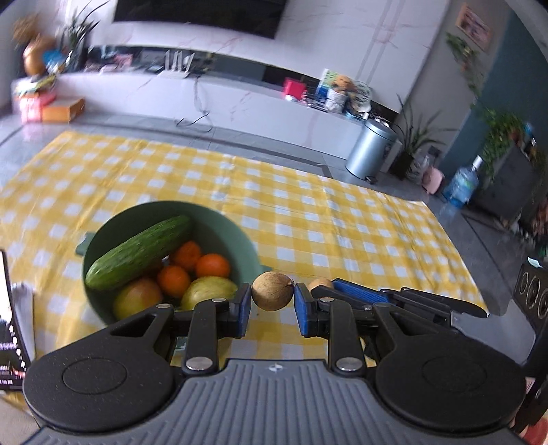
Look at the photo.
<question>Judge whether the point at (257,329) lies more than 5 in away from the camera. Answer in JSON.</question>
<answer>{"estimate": true}</answer>
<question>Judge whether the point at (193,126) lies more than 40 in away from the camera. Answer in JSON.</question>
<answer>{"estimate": true}</answer>
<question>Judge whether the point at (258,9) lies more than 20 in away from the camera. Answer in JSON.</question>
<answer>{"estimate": true}</answer>
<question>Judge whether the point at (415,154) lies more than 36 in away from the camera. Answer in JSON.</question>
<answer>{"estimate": true}</answer>
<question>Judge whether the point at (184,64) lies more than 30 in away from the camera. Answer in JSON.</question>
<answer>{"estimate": true}</answer>
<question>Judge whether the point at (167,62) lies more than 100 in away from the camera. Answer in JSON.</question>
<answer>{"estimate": false}</answer>
